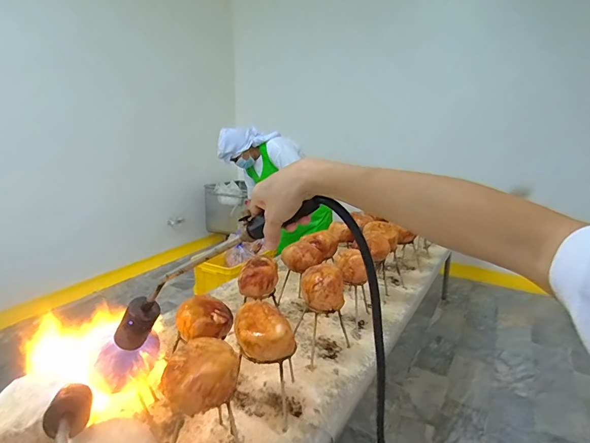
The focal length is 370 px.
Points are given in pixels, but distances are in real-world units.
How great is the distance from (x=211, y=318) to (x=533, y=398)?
214.7cm

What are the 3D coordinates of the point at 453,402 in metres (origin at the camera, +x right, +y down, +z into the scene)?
(0.883, 1.011, 2.045)

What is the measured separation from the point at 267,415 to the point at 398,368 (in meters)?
1.675

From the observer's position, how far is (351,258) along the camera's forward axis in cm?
113.6

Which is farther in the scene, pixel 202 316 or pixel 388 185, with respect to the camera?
pixel 202 316

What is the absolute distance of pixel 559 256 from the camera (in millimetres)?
259

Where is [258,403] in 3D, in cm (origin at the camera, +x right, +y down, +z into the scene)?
(-8.4, 41.6, 83.9)

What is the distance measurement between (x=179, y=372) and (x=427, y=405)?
1869mm

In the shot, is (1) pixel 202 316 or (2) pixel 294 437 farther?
(1) pixel 202 316

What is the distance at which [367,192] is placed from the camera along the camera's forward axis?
13.48 inches

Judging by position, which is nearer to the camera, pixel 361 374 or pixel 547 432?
pixel 361 374

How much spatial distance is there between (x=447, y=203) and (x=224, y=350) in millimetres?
499

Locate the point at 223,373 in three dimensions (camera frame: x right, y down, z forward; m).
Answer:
(-0.121, 0.256, 0.619)

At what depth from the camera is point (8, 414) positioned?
0.512 metres

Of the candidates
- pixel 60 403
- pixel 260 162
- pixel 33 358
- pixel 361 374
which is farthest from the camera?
pixel 260 162

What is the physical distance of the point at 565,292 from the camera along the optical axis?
0.820 feet

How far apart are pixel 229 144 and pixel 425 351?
1.876 m

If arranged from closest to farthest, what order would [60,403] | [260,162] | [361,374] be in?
[60,403]
[361,374]
[260,162]

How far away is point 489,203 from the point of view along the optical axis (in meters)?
0.301

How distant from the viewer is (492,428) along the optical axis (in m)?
1.861

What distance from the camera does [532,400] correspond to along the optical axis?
6.802 feet

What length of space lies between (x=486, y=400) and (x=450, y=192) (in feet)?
7.296

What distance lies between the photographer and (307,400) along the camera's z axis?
0.849 meters
